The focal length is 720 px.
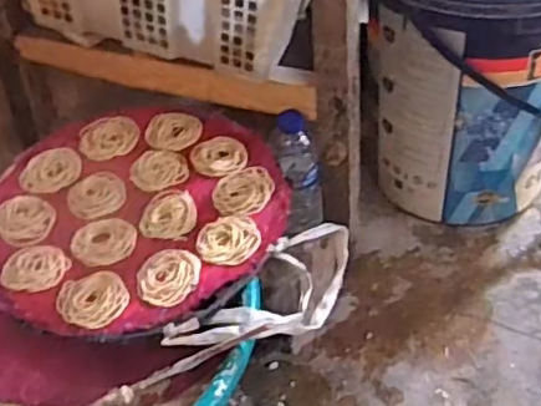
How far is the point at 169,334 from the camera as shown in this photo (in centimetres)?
71.5

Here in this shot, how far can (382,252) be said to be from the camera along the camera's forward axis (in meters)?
1.033

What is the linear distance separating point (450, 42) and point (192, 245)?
0.387 metres

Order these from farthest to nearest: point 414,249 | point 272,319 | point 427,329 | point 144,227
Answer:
point 414,249 → point 427,329 → point 144,227 → point 272,319

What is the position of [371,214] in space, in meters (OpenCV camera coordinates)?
(0.153, 0.018, 1.088)

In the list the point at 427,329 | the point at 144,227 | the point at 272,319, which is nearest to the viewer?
the point at 272,319

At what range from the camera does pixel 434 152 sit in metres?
0.983

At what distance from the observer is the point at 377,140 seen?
42.10 inches

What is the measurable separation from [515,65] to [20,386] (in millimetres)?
668

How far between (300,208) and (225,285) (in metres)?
0.270

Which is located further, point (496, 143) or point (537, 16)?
point (496, 143)

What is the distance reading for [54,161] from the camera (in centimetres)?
92.4

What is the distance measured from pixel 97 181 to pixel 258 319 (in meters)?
0.296

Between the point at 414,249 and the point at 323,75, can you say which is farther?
the point at 414,249

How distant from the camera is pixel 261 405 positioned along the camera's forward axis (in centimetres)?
86.1

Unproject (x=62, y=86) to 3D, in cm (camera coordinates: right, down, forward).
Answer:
(-33.7, -18.9, 118.6)

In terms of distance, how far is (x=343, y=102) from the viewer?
86.5cm

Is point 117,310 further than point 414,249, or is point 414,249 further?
point 414,249

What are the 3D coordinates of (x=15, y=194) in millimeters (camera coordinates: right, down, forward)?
(-307, -10, 884)

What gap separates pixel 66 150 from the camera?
942 millimetres

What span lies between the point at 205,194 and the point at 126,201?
96 mm

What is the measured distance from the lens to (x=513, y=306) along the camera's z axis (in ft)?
3.084

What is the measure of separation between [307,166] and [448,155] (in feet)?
0.644
